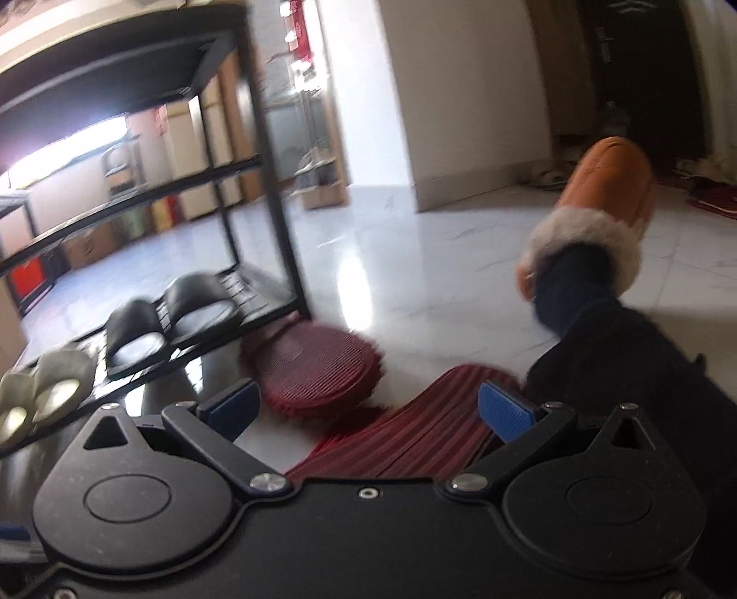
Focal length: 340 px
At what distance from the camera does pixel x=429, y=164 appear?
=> 107.4 centimeters.
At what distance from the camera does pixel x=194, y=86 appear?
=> 47.5 centimeters.
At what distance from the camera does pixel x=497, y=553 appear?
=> 3.8 centimeters.
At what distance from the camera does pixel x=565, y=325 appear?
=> 32.0 centimeters.
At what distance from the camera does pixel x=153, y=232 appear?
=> 248.4 centimeters.
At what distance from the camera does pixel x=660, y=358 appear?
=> 17.2 centimeters.
